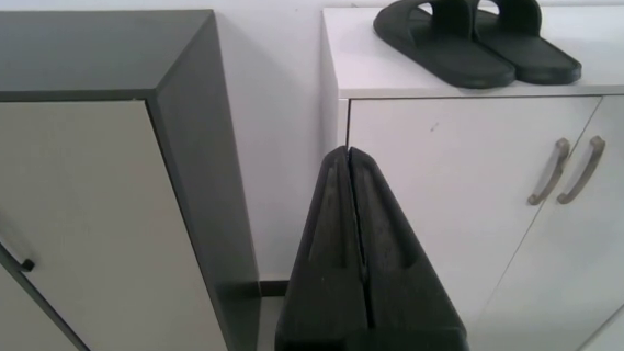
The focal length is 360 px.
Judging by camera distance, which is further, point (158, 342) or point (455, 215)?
point (158, 342)

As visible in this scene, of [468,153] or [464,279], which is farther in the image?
[464,279]

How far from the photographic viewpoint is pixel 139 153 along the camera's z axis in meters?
0.243

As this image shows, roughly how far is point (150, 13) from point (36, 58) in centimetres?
10.9

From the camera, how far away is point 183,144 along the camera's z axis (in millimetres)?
265

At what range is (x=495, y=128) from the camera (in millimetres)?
234

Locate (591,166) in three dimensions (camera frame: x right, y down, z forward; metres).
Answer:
(0.196, -0.007, 0.243)

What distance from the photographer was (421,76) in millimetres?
229

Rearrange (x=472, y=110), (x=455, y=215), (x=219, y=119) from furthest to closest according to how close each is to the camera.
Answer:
(x=219, y=119), (x=455, y=215), (x=472, y=110)

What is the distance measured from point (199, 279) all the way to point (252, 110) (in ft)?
0.630

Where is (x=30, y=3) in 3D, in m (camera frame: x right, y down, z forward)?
(-0.263, -0.160, 0.335)

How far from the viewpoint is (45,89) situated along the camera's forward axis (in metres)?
0.218

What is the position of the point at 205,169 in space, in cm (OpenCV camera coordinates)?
(-9.4, -0.5, 32.1)

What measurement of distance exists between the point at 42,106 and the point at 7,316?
0.274 meters

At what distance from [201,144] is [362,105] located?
15.1 cm

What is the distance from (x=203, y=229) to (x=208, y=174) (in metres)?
0.051

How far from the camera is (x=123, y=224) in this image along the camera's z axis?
286 mm

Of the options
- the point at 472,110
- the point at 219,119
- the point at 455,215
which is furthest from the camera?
the point at 219,119

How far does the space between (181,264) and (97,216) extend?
80mm

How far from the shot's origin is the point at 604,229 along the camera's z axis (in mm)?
299

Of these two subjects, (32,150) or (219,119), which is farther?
(219,119)

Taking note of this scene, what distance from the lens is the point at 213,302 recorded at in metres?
0.363

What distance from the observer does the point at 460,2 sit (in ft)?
0.824
